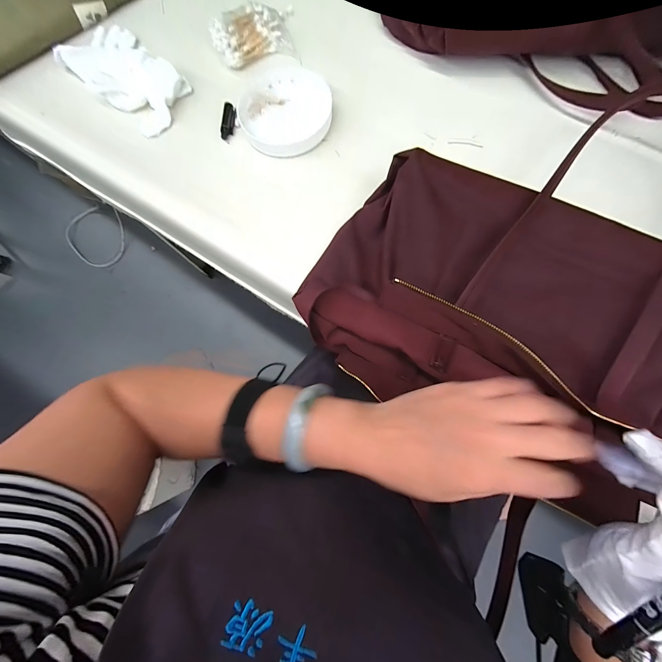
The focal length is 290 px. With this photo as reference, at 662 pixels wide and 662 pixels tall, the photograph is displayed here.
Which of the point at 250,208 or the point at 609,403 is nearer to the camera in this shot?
the point at 609,403

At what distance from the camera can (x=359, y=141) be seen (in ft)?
1.151

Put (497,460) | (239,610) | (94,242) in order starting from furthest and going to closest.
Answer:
(94,242), (497,460), (239,610)

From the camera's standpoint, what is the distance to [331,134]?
1.157ft

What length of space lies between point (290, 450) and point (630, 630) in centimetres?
21.0

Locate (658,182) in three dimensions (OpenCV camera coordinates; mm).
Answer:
(358, -162, 314)

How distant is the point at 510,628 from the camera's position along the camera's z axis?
0.323 meters

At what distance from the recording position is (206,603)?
0.118 metres

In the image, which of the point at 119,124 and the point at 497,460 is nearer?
the point at 497,460

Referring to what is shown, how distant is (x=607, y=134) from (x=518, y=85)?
118 millimetres

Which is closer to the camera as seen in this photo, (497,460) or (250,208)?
(497,460)

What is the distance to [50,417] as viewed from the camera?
7.98 inches

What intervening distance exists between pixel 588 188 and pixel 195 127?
47.8cm

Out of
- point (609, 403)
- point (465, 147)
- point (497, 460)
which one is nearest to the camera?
point (497, 460)

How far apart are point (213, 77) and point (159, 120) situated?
96mm

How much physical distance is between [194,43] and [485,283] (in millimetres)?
507

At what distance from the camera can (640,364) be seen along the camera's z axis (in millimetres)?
241

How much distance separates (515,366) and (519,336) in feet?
0.196

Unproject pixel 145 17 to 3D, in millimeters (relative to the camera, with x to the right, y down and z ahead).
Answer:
(-264, -445, 409)

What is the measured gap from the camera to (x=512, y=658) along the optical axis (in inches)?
11.88

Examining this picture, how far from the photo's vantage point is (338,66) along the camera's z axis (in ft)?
1.220

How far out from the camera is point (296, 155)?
1.155ft

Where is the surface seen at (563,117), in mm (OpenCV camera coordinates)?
(263, -241, 326)
